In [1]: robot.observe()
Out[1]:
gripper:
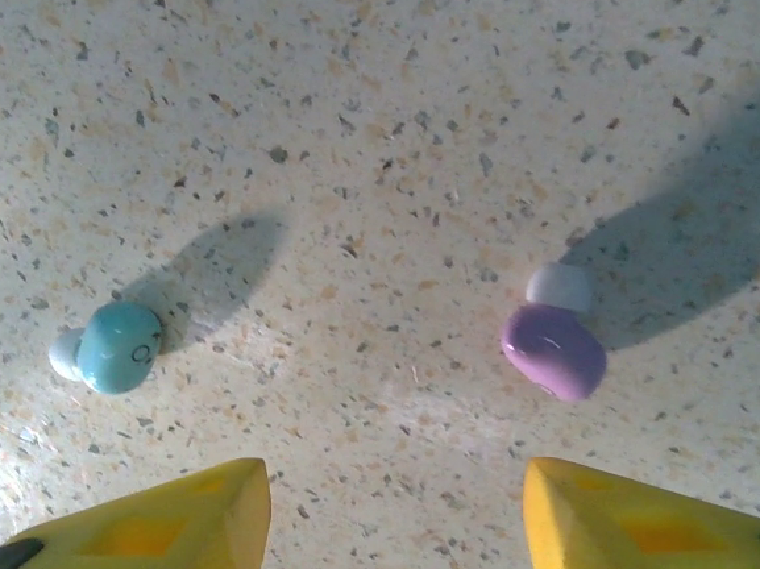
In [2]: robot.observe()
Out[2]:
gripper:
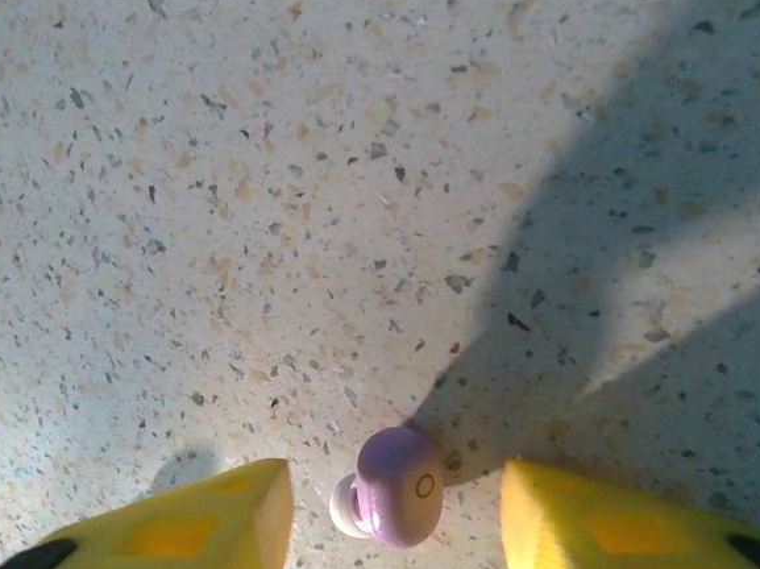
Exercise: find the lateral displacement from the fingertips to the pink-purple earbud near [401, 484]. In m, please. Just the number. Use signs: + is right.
0.001
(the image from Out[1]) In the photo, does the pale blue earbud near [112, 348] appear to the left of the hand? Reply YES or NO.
YES
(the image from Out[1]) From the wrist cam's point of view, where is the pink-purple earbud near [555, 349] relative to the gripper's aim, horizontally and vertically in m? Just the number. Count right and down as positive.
0.032, -0.017
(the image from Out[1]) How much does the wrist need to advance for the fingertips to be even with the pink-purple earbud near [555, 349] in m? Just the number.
0.019
